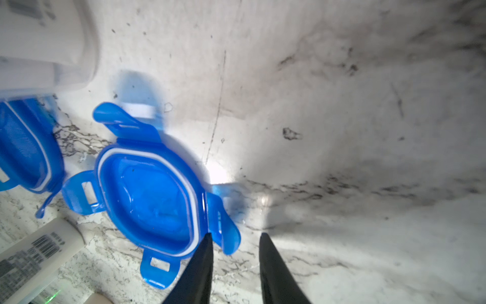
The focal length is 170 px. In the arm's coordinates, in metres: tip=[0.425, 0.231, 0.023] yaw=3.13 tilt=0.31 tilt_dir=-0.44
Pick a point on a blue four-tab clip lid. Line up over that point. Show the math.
Blue four-tab clip lid: pixel (147, 197)
Spot straight below the gripper: (242, 232)
Offset right in the picture ~ -0.063 m
Offset up in the picture ~ 0.013 m
Picture right, in the arm's axes = (cos(yaw), sin(yaw)) = (cos(3.13), sin(3.13)) = (-1.000, 0.012)
Picture up, in the arm's axes = (-sin(yaw), cos(yaw)) = (-0.012, -1.000)
Move = offset right * picture right + offset up * picture up = -0.063 * (-1.000, 0.012) + 0.013 * (-0.012, -1.000) = (0.063, -0.014) m
Target = tip + move = (0.425, 0.231) + (0.063, -0.014) = (0.488, 0.217) m
Distance to move = sqrt(0.063**2 + (-0.014)**2) = 0.065 m
Lined up already (within 0.02 m)? 0.065 >= 0.02, so no
